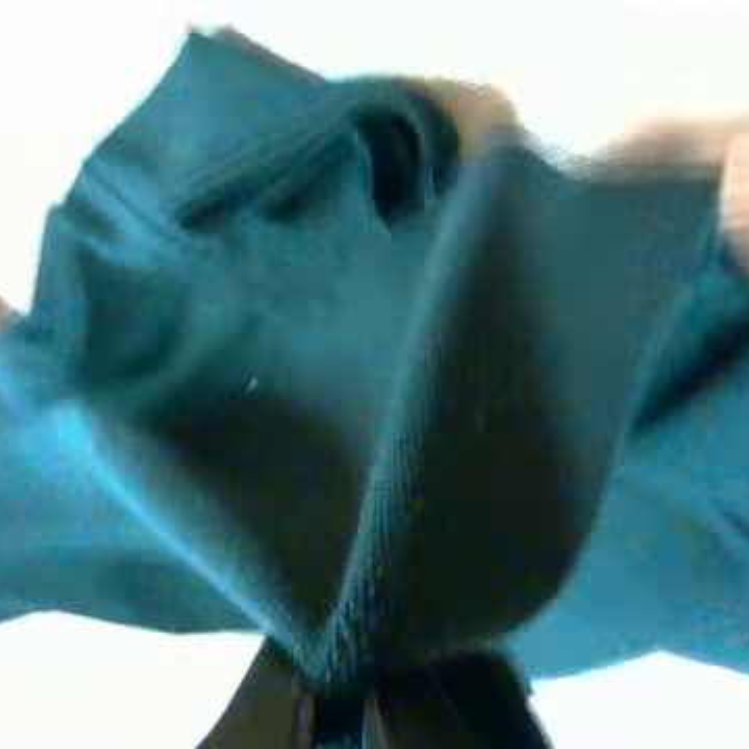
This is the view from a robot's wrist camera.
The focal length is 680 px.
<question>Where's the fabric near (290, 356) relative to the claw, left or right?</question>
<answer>left</answer>
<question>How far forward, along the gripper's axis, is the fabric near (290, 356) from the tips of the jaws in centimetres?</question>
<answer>17.4</answer>
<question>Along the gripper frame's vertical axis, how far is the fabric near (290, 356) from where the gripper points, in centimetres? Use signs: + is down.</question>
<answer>3.4</answer>
